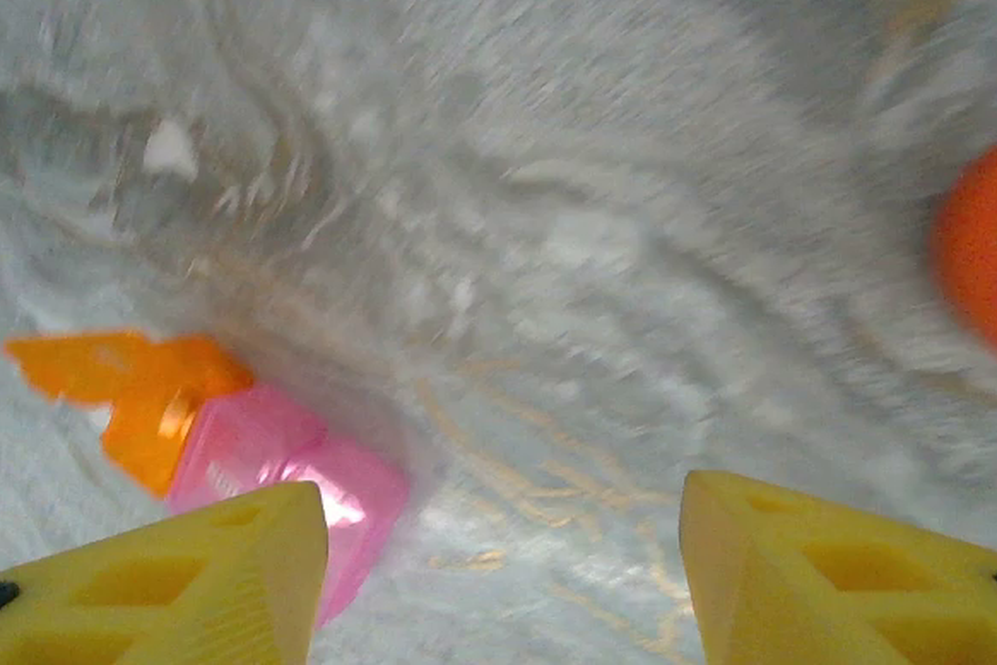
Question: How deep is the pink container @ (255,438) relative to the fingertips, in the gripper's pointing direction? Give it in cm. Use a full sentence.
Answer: Looking down the gripper's axis, the fingertips are behind the pink container @ (255,438) by 6.8 cm.

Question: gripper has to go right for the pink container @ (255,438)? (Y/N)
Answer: N.

